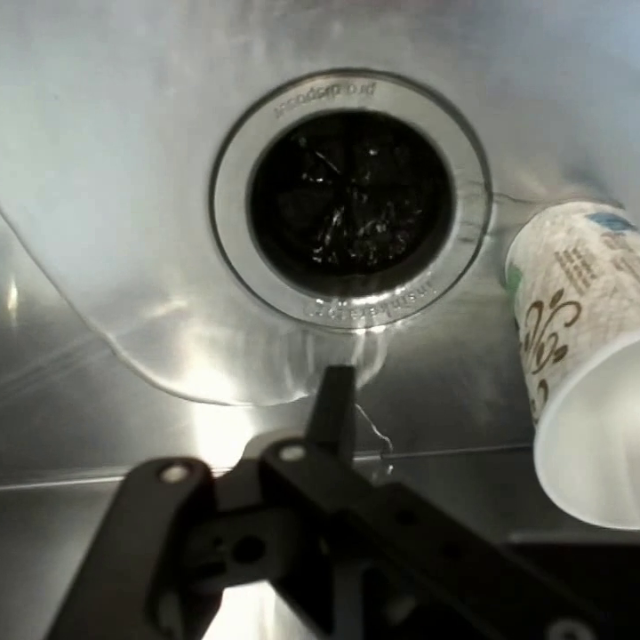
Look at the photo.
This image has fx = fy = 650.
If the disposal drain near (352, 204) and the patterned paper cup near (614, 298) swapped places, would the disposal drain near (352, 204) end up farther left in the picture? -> No
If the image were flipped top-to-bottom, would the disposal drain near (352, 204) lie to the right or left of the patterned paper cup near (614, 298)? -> Left
